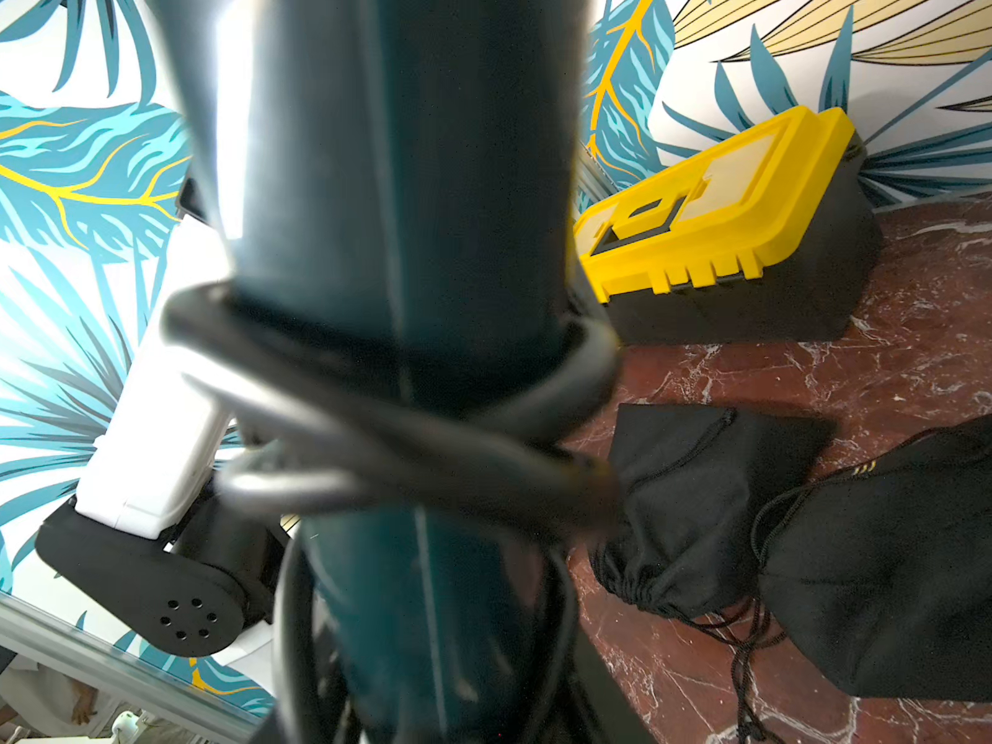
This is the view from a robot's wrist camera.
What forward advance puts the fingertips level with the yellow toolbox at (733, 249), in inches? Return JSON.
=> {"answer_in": 14}
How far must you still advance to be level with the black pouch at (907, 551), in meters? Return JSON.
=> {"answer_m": 0.12}
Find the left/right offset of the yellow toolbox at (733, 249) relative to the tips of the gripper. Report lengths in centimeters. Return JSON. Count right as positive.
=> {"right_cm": 27}
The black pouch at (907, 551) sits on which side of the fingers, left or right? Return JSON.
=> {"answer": "right"}
